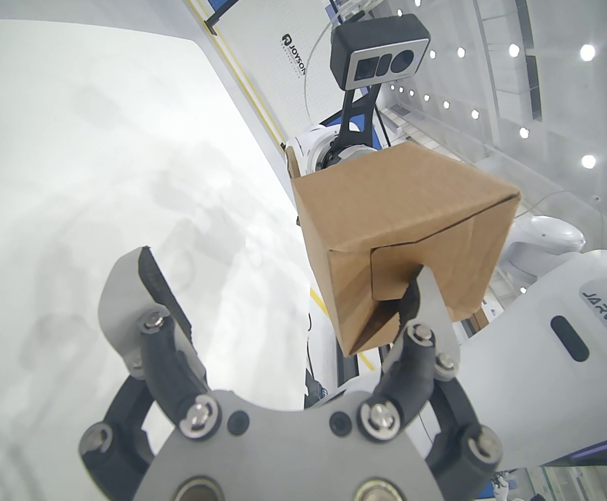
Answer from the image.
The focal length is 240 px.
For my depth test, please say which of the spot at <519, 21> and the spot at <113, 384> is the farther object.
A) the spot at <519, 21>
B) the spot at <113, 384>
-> A
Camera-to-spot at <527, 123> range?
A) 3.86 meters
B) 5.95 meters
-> A
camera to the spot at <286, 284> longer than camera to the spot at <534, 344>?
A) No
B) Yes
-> B
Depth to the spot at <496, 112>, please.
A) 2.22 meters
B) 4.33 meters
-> B
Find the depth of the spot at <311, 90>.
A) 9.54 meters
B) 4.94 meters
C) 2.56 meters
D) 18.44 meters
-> C
